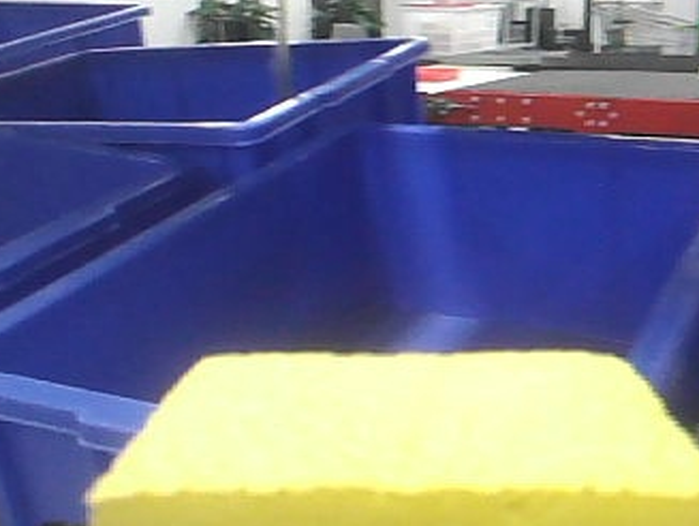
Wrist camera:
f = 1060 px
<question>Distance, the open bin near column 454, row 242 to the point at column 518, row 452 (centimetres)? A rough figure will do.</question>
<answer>90 centimetres</answer>
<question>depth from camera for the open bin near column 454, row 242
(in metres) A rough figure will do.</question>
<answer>0.97 metres</answer>
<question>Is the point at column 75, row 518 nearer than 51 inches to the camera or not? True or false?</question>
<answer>true</answer>
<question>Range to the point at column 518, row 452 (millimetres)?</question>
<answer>82 millimetres</answer>
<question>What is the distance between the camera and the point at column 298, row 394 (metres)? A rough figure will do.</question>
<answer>0.10 metres</answer>
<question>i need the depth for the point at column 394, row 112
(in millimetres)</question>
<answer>1184 millimetres</answer>
